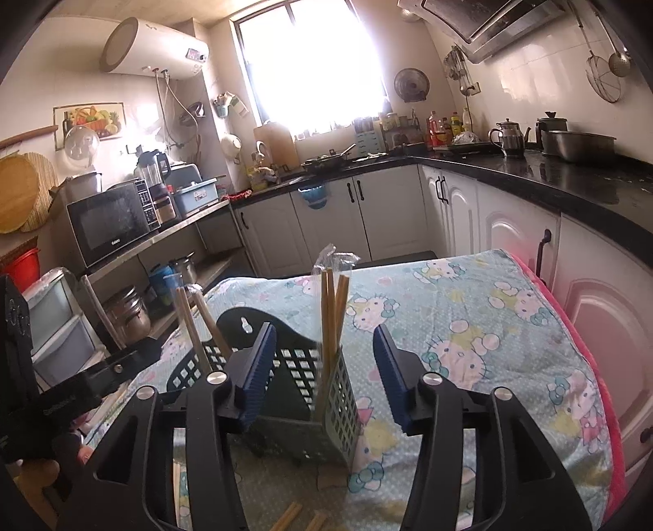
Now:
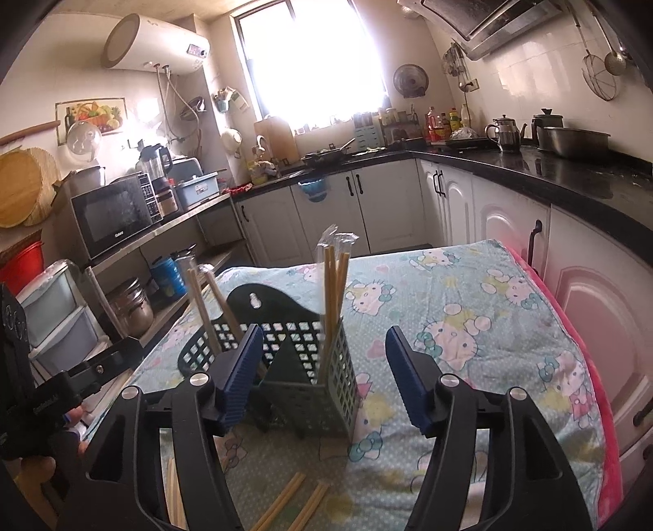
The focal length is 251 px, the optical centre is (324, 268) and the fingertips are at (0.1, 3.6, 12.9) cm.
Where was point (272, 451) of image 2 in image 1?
[267, 478]
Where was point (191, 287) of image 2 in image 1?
[180, 306]
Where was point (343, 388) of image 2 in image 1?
[342, 420]
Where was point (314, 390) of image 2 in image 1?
[309, 427]
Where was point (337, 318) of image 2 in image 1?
[336, 347]
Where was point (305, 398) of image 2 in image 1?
[300, 433]
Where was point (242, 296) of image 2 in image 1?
[233, 320]
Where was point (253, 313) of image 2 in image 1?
[244, 338]
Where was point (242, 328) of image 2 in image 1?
[233, 351]
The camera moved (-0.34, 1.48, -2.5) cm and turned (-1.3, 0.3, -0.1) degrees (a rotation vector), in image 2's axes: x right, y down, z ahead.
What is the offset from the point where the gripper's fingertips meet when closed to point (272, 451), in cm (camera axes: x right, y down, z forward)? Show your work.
Match in image 1: (267, 478)
Lens distortion: too large to triangulate
Estimated depth ~ 22.4 cm
Right of the camera ~ -5.9 cm
Down from the camera ~ 20.6 cm
Offset = (right, down, depth) - fingertips = (-5.9, 20.6, 22.4) - (0.1, 3.6, 12.9) = (-6.0, 17.0, 9.5) cm
Would closing now pinch that exact spot? no
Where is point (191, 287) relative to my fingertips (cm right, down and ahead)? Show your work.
Match in image 1: (180, 306)
Lens distortion: too large to triangulate
Estimated depth ~ 27.4 cm
Right of the camera ~ -16.1 cm
Down from the camera ~ 2.3 cm
Offset = (right, down, depth) - fingertips = (-16.1, 2.3, 27.4) - (0.1, 3.6, 12.9) = (-16.2, -1.3, 14.5) cm
Would closing now pinch that exact spot? no
